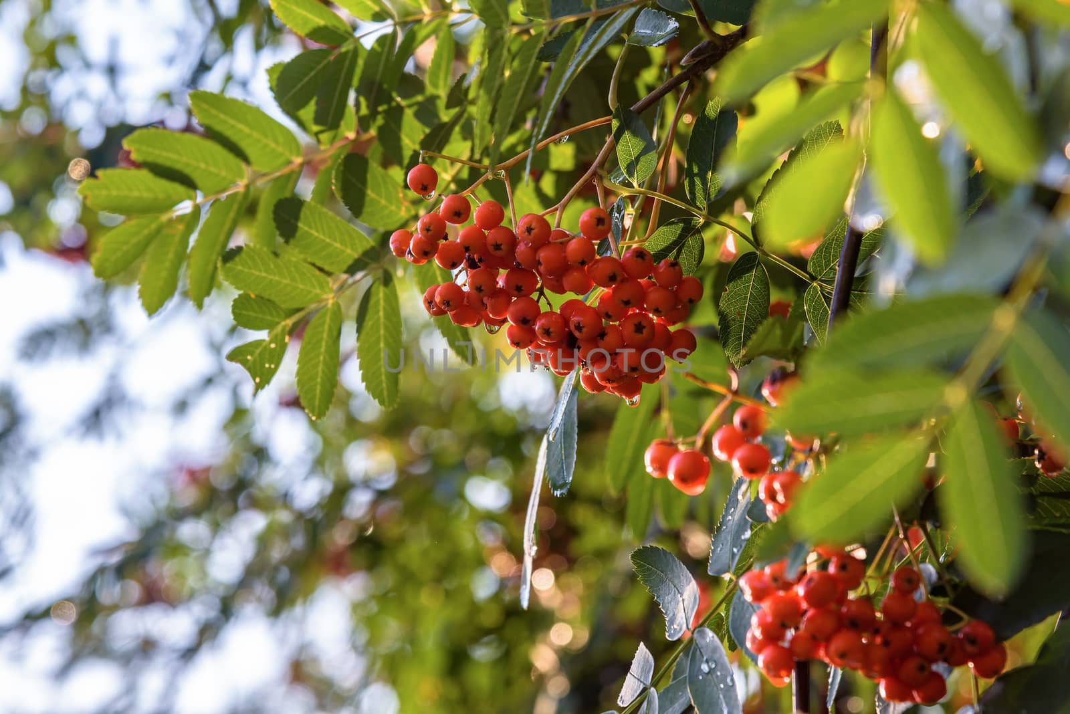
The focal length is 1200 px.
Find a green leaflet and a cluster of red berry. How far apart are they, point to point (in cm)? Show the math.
Green leaflet: at (380, 340), depth ~ 43.6 cm
Cluster of red berry: at (556, 269), depth ~ 34.6 cm
Difference in the image plane ~ 6.5 cm
Depth difference = 43.6 - 34.6 = 9.0 cm
Total distance = sqrt(difference in the image plane**2 + depth difference**2) = sqrt(6.5**2 + 9.0**2) = 11.1 cm
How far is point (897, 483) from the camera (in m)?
0.240
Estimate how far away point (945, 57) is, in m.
0.229
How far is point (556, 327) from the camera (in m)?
0.353
